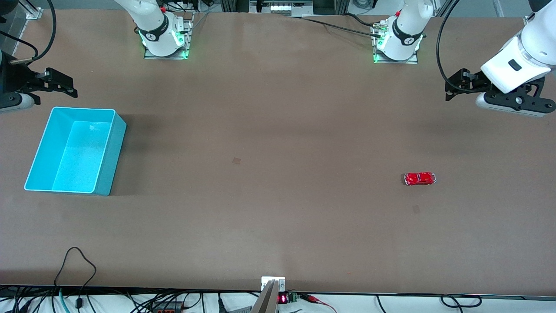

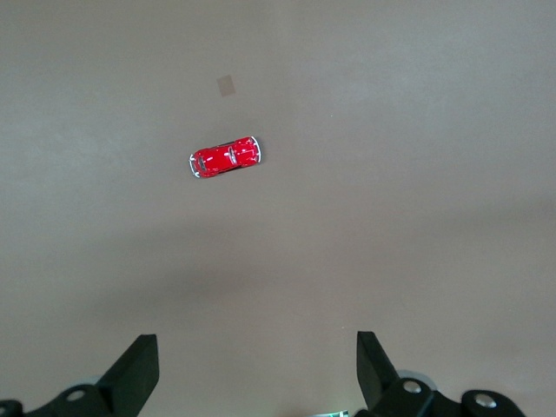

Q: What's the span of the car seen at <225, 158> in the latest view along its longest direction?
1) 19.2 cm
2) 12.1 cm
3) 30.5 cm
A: 2
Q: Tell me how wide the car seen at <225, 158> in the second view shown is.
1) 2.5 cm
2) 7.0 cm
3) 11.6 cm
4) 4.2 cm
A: 4
